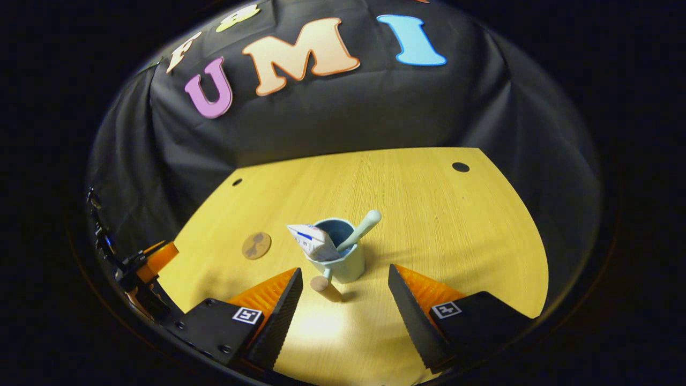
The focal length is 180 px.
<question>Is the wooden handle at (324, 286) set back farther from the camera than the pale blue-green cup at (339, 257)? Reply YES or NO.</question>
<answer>NO</answer>
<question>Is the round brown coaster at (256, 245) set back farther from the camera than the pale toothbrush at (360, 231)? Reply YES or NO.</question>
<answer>YES</answer>
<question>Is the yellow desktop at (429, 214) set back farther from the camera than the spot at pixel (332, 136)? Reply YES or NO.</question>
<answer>NO</answer>
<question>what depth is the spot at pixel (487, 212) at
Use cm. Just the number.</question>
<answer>27.9</answer>
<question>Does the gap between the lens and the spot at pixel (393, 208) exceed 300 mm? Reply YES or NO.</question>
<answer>YES</answer>
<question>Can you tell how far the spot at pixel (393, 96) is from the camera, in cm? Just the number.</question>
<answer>44.3</answer>
